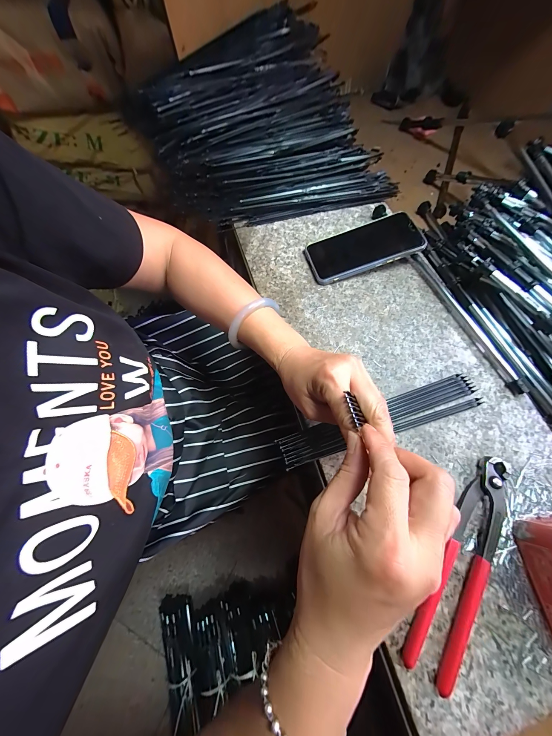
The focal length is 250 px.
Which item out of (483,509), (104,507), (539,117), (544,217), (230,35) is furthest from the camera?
(230,35)

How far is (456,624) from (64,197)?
47.2 centimetres

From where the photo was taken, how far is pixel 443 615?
22.3 cm

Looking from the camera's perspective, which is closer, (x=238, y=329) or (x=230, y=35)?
(x=238, y=329)

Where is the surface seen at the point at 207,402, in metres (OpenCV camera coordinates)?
(-0.121, 0.061, 0.445)

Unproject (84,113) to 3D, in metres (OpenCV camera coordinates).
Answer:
(-0.583, -0.776, 0.766)

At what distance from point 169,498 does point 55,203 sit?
35.2 centimetres

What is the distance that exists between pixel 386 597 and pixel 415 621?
172 mm

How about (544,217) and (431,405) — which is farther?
(544,217)

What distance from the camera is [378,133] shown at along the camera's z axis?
1.930 ft

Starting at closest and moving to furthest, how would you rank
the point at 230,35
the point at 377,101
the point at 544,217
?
the point at 544,217 < the point at 230,35 < the point at 377,101

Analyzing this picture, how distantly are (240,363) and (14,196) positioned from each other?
15.62 inches

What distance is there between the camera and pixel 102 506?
0.175 meters

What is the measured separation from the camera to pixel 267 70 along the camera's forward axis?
17.83 inches

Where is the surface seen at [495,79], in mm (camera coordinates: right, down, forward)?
(535, -705, 612)

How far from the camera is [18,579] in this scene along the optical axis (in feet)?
0.430

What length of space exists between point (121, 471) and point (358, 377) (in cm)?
19.9

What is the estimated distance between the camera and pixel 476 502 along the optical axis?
0.254m

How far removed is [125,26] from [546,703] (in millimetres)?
1470

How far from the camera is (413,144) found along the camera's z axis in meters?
0.558

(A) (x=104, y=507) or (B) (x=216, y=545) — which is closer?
(A) (x=104, y=507)

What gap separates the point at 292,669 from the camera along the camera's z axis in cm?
13.8

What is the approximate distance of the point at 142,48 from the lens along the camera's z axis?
0.724 meters
